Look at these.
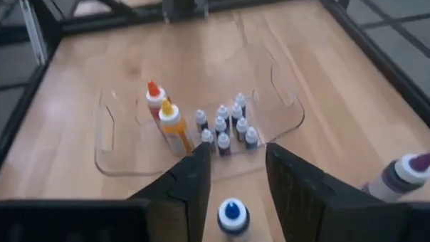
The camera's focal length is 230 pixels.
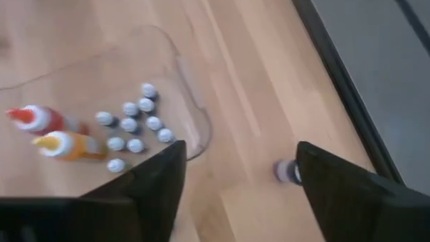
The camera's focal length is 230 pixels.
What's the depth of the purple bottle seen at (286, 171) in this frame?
The distance from the camera to the purple bottle seen at (286, 171) is 0.318 m.
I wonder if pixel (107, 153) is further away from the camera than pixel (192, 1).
No
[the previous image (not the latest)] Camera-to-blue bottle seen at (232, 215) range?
Relative to the camera, the blue bottle seen at (232, 215) sits at a depth of 0.231 m.
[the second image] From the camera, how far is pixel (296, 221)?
In camera coordinates, pixel (296, 221) has a depth of 0.337 m.
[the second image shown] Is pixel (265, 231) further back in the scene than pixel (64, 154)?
Yes
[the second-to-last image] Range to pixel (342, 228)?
Pixel (342, 228) lies at roughly 0.053 m from the camera.
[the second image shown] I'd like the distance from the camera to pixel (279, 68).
The distance between the camera and pixel (279, 68) comes out to 0.391 m.
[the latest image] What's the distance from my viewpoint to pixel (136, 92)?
Along the camera's viewing axis, pixel (136, 92) is 0.368 m out.
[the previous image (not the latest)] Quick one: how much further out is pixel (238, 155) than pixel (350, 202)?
The distance from the camera to pixel (238, 155) exceeds that to pixel (350, 202) by 0.314 m.
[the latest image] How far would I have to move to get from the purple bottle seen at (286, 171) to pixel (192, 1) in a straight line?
The purple bottle seen at (286, 171) and pixel (192, 1) are 0.330 m apart.
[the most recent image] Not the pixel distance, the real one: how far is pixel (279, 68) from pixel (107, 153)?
The actual distance between pixel (279, 68) and pixel (107, 153) is close to 0.304 m.
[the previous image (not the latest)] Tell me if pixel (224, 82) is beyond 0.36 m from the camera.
Yes
